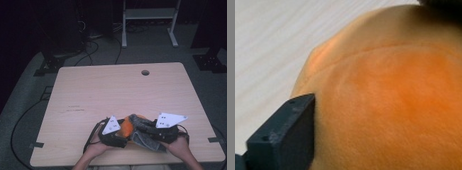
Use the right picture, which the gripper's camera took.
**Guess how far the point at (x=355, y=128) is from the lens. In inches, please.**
Somewhere near 3 inches.

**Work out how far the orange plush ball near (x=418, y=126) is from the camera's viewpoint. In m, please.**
It's 0.07 metres away.

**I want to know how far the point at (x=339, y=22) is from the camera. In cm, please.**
Maybe 33 centimetres.

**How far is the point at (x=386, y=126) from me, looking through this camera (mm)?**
69 millimetres from the camera.

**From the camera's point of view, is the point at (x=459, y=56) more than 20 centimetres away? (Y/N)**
N

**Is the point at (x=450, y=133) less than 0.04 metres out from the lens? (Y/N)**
N

